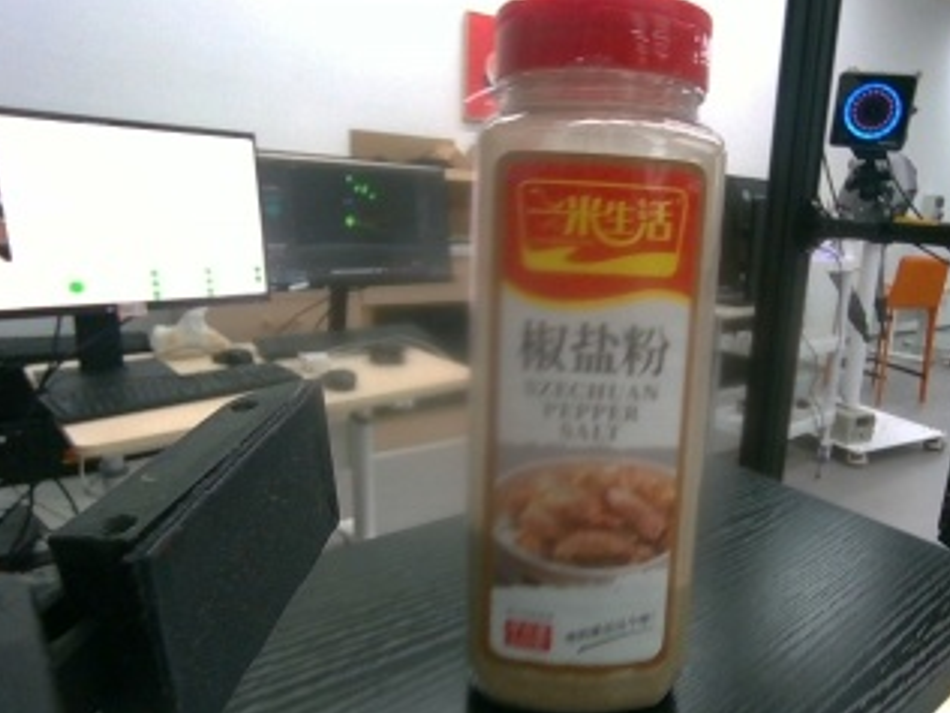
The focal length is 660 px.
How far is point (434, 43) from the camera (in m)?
2.965
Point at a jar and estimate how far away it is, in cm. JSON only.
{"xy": [593, 359], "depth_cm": 17.5}
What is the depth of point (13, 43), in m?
2.190
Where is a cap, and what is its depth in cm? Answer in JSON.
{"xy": [602, 34], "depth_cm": 16.3}
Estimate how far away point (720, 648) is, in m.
0.231
